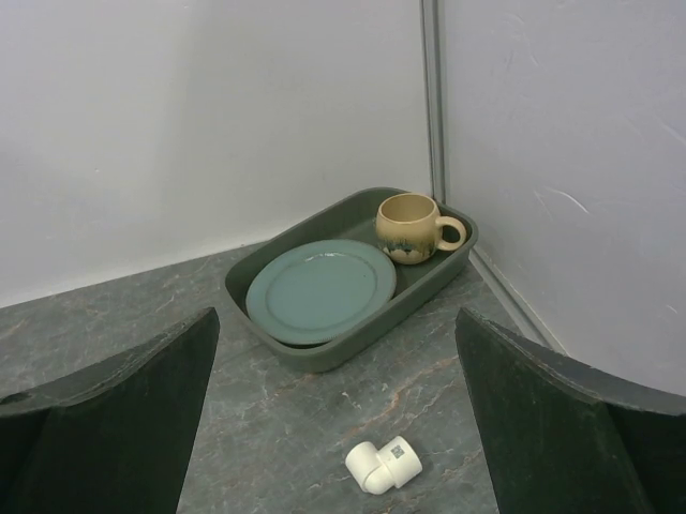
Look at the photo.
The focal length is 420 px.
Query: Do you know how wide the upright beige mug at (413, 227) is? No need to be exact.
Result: approximately 10 cm
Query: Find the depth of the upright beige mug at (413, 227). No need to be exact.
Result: approximately 59 cm
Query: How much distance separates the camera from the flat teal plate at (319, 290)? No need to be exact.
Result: approximately 61 cm
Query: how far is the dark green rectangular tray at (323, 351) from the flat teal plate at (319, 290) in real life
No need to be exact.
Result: approximately 15 cm
